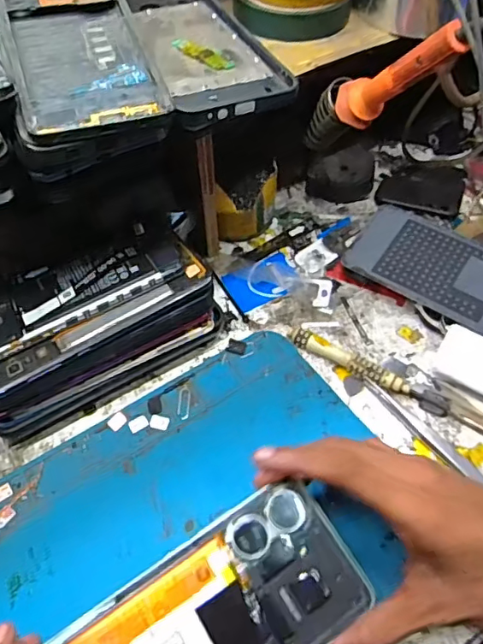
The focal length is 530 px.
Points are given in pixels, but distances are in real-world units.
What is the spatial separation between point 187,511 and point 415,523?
0.467 feet

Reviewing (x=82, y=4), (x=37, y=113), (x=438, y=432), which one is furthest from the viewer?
(x=438, y=432)

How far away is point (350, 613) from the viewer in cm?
27.8

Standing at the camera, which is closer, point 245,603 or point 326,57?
point 245,603

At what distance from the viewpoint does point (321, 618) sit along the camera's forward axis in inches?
10.85

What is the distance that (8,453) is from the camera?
1.173ft

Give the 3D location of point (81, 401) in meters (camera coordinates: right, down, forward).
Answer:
(-0.109, 0.054, 0.360)

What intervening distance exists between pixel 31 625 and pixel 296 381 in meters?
0.217

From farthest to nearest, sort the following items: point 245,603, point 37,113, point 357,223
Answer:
1. point 357,223
2. point 245,603
3. point 37,113

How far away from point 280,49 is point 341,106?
0.203 feet

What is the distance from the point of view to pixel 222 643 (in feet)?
0.872

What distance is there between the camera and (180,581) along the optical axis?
27.5 centimetres

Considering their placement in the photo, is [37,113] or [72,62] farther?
[72,62]

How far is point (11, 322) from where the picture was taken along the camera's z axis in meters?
0.325

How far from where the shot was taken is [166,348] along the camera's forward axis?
36.7 cm

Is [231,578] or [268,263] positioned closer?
[231,578]

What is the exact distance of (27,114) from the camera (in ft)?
0.808

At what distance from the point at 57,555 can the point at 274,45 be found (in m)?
0.376

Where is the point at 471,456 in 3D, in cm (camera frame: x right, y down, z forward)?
(14.7, 8.5, 34.9)

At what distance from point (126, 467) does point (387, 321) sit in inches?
8.72

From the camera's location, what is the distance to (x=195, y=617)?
0.270 metres

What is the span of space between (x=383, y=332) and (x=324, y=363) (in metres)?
0.056

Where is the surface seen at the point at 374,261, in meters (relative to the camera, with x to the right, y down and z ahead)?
(0.104, -0.049, 0.421)
